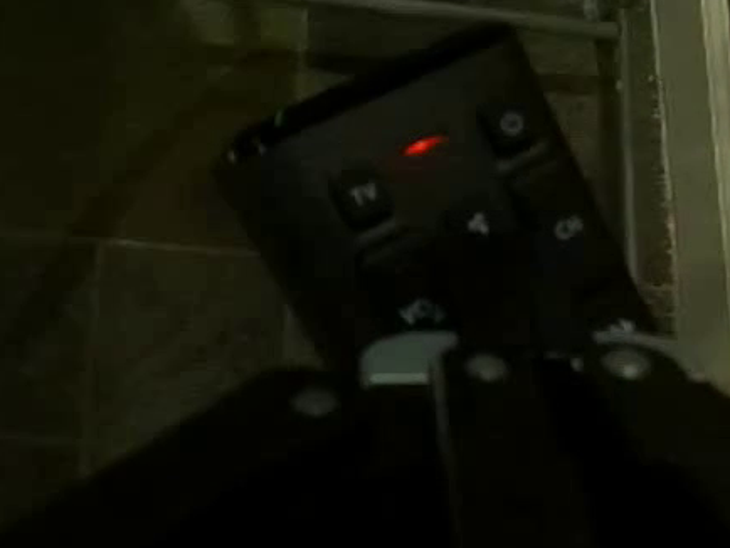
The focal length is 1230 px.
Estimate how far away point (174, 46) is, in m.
1.00
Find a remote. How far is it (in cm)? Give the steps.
Position in the image: (421, 177)
Edges: (292, 306), (578, 163)
Size in pixels = √((578 − 292)² + (306 − 163)²) = 320 px
Physical size ≈ 4.8 cm
Depth = focal length × physical size ÷ size in pixels = 1230 × 4.8 ÷ 320 = 18.4 cm
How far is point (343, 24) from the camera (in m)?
1.03
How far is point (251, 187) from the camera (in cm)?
17.5
